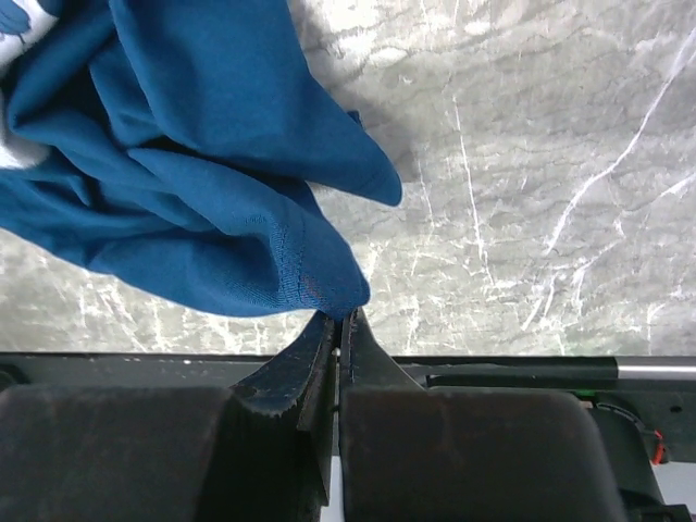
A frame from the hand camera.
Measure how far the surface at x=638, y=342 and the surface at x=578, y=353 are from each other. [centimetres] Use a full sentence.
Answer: As the crow flies, the surface at x=638, y=342 to the surface at x=578, y=353 is 3 centimeters.
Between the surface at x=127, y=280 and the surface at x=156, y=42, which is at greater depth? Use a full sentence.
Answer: Between the surface at x=127, y=280 and the surface at x=156, y=42, the one lying at greater depth is the surface at x=127, y=280.
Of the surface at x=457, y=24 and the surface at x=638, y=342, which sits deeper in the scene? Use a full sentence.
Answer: Comparing the surface at x=457, y=24 with the surface at x=638, y=342, the object at greater depth is the surface at x=638, y=342.
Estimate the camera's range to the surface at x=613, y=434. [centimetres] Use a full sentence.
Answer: The surface at x=613, y=434 is at a depth of 24 centimeters.
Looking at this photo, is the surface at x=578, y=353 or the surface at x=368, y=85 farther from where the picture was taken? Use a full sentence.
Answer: Measured from the camera, the farther of the surface at x=578, y=353 and the surface at x=368, y=85 is the surface at x=578, y=353.
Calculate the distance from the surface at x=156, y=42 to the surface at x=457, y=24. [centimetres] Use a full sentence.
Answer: The distance from the surface at x=156, y=42 to the surface at x=457, y=24 is 13 centimeters.
